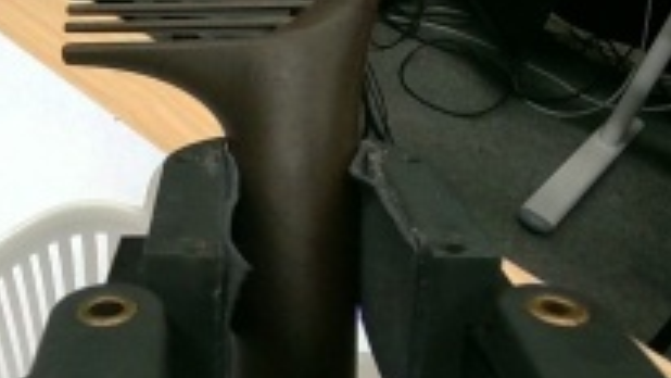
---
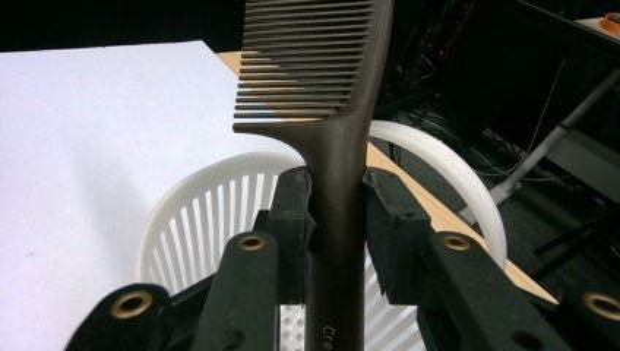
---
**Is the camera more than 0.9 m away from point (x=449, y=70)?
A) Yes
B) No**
A)

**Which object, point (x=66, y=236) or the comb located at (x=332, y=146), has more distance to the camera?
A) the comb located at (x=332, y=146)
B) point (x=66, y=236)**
B)

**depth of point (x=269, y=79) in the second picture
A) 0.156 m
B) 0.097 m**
B)

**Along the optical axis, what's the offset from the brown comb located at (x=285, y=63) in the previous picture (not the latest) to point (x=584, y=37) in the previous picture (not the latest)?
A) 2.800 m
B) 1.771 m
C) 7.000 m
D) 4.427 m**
B)

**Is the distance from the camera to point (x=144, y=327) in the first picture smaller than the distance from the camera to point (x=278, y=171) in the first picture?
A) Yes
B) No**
A)

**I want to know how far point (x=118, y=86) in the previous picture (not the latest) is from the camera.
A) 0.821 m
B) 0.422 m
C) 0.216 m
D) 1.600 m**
B)

